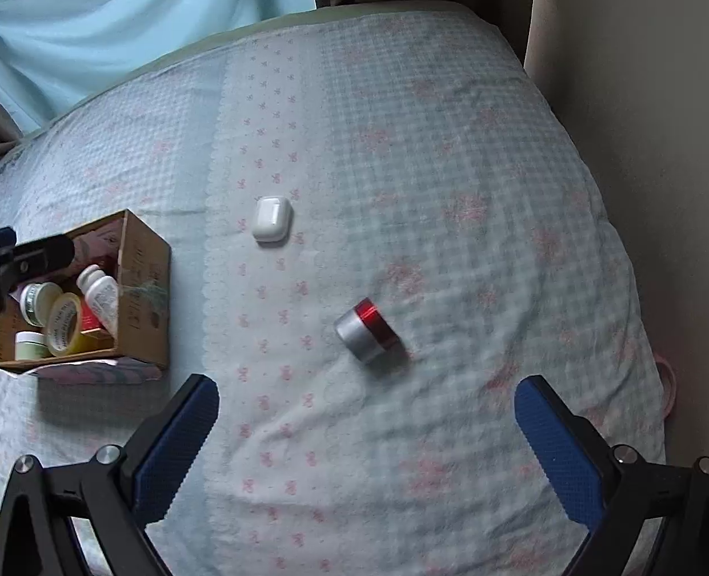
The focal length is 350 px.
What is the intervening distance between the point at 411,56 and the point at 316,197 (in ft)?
1.020

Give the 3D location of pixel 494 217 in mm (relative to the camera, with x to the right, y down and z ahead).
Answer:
(160, -80, 373)

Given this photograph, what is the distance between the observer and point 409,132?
429mm

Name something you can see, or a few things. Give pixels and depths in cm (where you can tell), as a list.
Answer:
- cardboard box (144, 282): 35.4 cm
- tape roll (64, 322)
- white earbud case (272, 219): 39.9 cm
- white pill bottle (99, 290): 33.7 cm
- red band (367, 329)
- light blue checked spread (420, 145): 42.0 cm

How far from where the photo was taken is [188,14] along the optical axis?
68.6 centimetres

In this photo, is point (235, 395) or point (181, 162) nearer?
point (235, 395)

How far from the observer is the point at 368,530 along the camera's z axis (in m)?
0.283

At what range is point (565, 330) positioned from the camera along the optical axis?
1.054 ft

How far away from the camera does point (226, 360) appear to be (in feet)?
1.215

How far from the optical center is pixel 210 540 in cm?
29.4

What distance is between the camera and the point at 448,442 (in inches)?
11.91

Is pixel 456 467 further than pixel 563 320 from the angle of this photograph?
No

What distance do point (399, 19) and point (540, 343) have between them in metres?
0.614

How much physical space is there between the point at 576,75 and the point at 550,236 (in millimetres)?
461

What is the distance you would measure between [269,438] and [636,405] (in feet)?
1.337

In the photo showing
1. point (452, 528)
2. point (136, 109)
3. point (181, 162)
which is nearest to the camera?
point (452, 528)

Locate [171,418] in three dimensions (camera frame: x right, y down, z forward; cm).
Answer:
(-5.3, 3.8, 8.7)

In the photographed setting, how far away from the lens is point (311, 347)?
0.363 m
